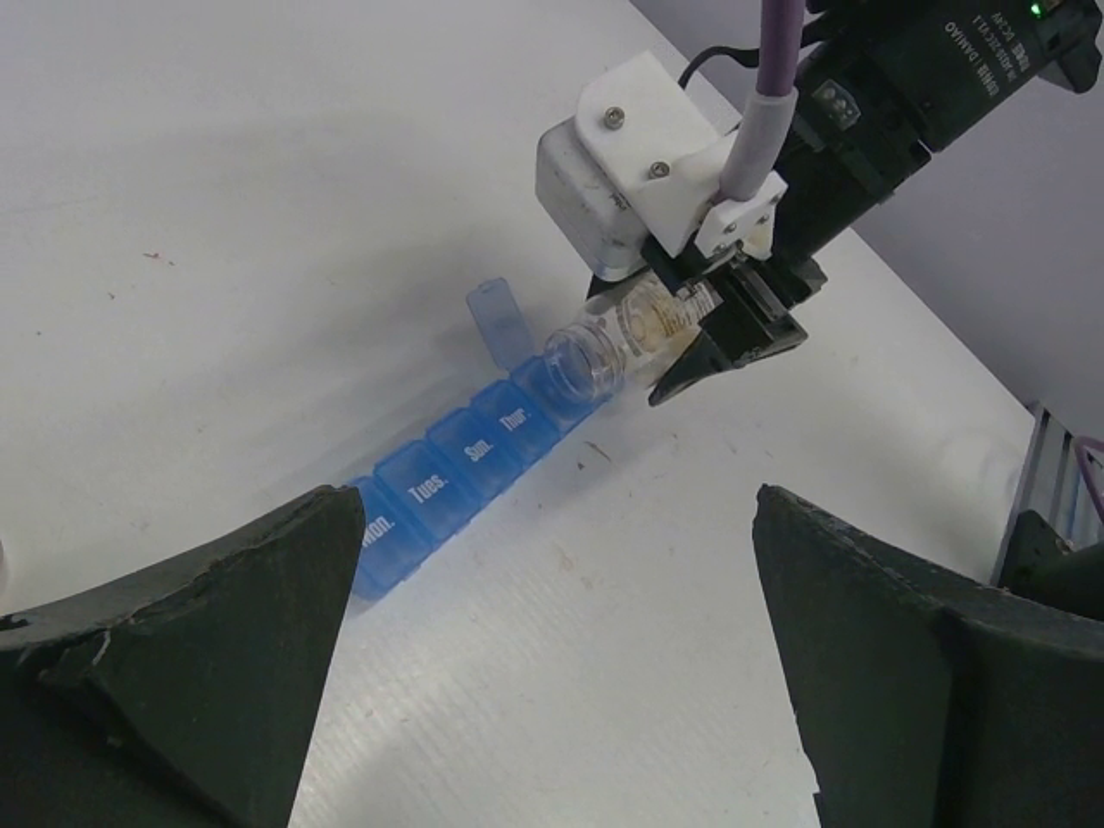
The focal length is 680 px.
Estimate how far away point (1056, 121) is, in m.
0.587
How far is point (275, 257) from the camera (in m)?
0.312
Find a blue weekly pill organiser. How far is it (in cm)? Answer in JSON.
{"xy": [423, 492], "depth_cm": 25.6}
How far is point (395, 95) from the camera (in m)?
0.426
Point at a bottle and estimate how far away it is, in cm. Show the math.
Position in the image: (633, 328)
Endpoints: (597, 296), (665, 371)
Size in the image = √((665 − 597)² + (371 − 296)²) = 101 px
Real size ≈ 4.8 cm
Depth = focal length × real size ÷ size in the image = 680 × 4.8 ÷ 101 = 32.3 cm
